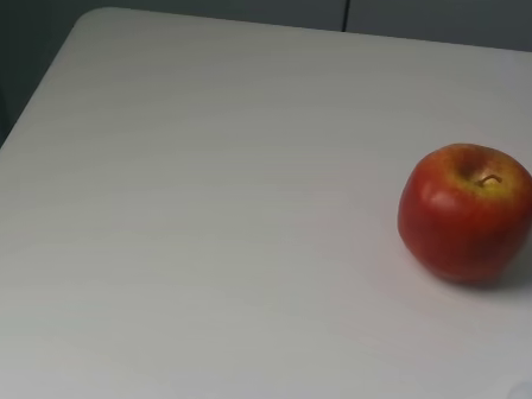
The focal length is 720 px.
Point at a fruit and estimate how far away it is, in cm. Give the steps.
Pixel: (468, 206)
Edges: (437, 275), (494, 150)
Size in pixels = sqrt((494 - 437)^2 + (275 - 150)^2) = 137 px
Actual size: about 8.2 cm
Distance from the camera = focal length * actual size / size in pixels = 720 * 8.2 / 137 = 43.1 cm
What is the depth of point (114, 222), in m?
0.498
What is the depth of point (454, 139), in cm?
56.5
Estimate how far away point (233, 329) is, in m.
0.441
